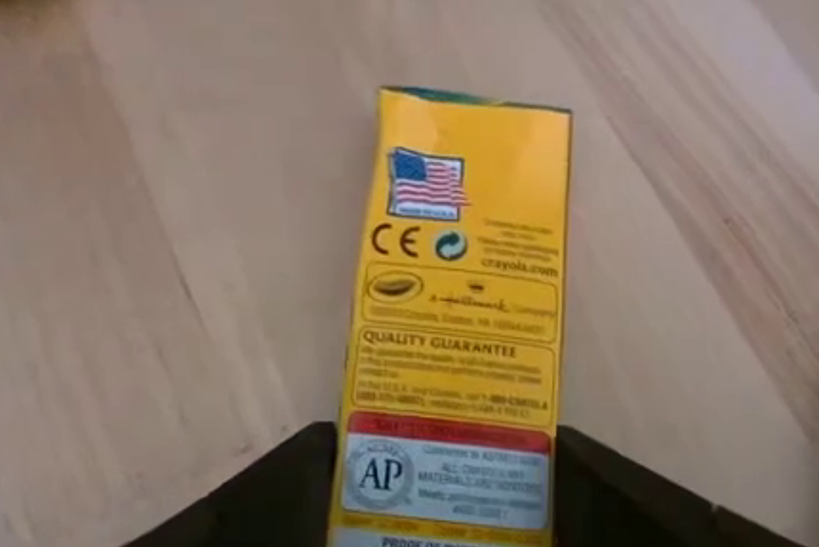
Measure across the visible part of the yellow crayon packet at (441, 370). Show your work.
True size ≈ 3.6 cm
Edge pixels: (345, 360), (559, 383)
Size in pixels = sqrt((559 - 345)^2 + (383 - 360)^2) = 215 px
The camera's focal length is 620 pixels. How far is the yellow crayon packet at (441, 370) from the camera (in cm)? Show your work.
Distance from the camera = focal length * true size / size in pixels = 620 * 3.6 / 215 = 10.4 cm
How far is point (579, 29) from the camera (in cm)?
13.6
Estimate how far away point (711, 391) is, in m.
0.116
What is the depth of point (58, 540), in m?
0.107
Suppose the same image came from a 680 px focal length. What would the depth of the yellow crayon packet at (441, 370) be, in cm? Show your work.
Distance from the camera = focal length * true size / size in pixels = 680 * 3.6 / 215 = 11.4 cm
